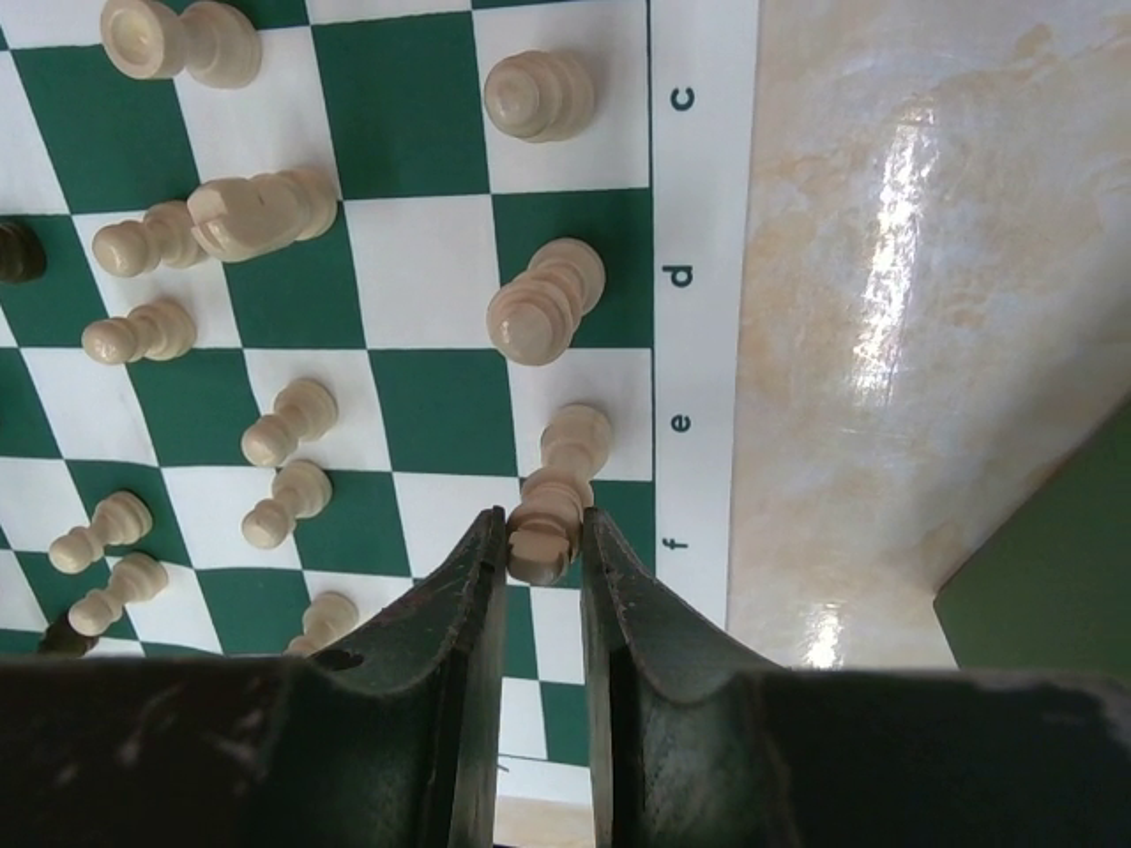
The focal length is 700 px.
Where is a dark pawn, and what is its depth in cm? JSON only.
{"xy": [22, 251], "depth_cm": 18.0}
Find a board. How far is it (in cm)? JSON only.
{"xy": [363, 96], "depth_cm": 15.5}
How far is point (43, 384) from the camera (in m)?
0.20
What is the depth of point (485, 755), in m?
0.09
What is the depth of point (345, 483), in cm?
20.1
